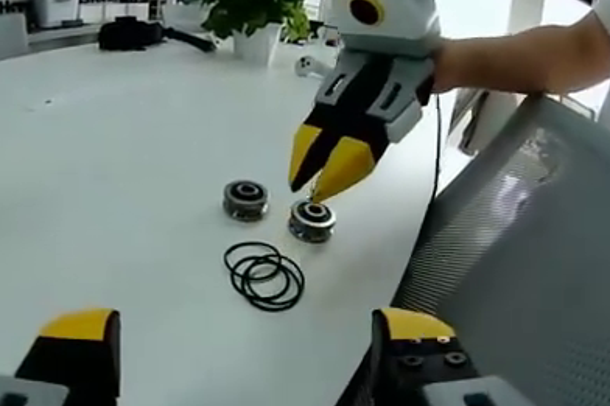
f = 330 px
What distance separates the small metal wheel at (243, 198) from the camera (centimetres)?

29.9 cm.

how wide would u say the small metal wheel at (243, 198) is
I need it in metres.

0.039 m.

